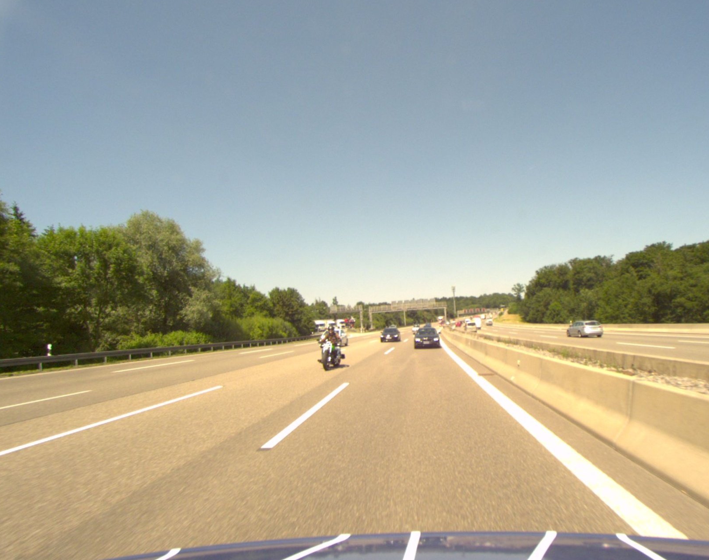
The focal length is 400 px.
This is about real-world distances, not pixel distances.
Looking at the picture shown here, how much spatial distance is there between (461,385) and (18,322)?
93.9ft

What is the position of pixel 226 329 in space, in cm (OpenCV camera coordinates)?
(-1494, 634, 5110)

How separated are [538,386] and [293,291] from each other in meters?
76.1

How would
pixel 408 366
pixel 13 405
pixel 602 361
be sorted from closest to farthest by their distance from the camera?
pixel 602 361, pixel 13 405, pixel 408 366

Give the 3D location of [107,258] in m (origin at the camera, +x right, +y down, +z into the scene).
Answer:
(-16.68, -1.22, 31.35)

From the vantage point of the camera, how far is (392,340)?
38858mm

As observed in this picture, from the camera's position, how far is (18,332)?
26999 mm

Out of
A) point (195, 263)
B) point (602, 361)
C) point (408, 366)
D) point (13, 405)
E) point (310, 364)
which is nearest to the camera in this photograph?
point (602, 361)

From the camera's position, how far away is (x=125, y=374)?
60.2 ft

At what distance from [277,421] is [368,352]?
17.9 m

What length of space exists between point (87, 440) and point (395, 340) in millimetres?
33450

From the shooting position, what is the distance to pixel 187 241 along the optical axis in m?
50.8

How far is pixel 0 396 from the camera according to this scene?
526 inches

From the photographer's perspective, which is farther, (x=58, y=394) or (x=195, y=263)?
(x=195, y=263)

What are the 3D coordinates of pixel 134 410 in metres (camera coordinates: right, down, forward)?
(-4.74, 2.92, 9.40)

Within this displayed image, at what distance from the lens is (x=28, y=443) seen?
6897 millimetres

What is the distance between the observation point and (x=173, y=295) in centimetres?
4757

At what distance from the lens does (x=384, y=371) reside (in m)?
14.4

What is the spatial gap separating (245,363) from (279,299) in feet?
199

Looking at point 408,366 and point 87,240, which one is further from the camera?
point 87,240

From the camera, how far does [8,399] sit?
1261cm

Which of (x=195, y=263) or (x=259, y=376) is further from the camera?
(x=195, y=263)

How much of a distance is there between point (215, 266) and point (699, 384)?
50306mm
